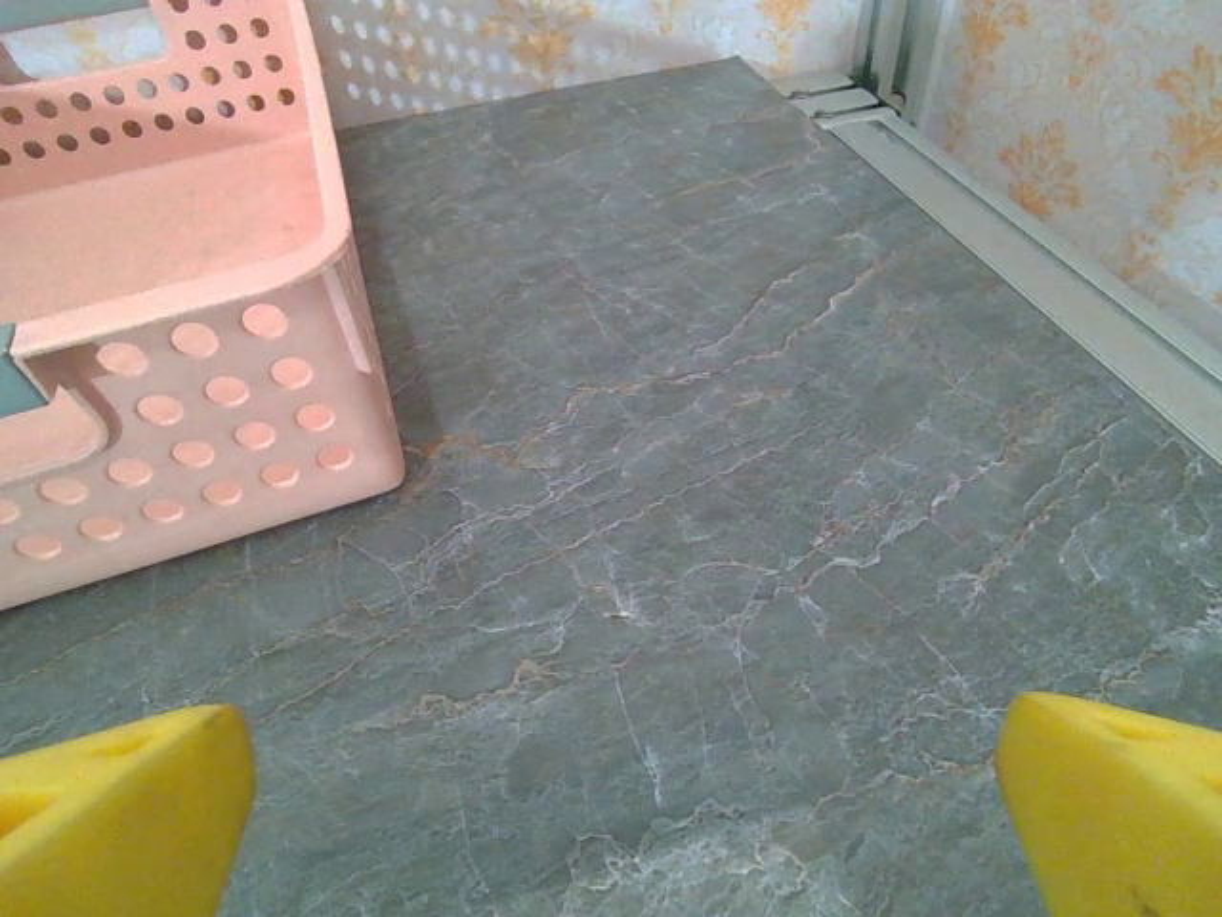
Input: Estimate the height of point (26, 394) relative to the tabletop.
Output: It's 74 mm up.
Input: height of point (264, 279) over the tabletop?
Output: Its height is 83 mm.
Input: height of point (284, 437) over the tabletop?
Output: Its height is 36 mm.
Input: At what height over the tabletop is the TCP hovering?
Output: I'd estimate 71 mm.
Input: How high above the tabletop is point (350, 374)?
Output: It's 49 mm up.
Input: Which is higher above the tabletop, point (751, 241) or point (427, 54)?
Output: Point (427, 54) is higher.
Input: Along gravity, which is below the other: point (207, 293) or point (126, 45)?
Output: It's point (126, 45).
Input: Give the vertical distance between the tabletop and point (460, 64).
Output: It's 20 mm up.
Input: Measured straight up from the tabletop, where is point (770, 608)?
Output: Its height is 0 mm.
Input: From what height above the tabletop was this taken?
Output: It's 163 mm up.
